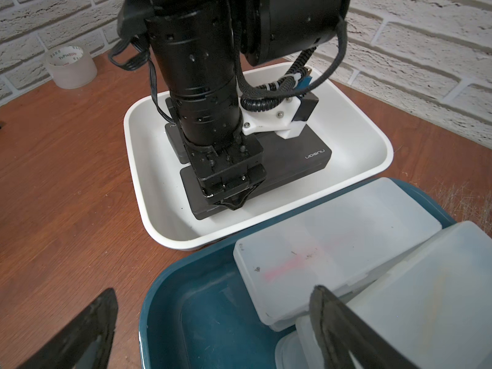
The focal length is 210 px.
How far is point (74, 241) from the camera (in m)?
0.294
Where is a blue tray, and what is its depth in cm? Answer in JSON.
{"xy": [154, 303], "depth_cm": 20.5}
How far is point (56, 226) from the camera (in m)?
0.306
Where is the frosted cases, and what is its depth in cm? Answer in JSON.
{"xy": [346, 236], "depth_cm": 20.2}
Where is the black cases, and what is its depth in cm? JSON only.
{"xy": [291, 160], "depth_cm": 28.7}
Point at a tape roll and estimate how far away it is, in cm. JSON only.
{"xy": [69, 68], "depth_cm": 44.6}
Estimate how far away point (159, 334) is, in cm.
21.2
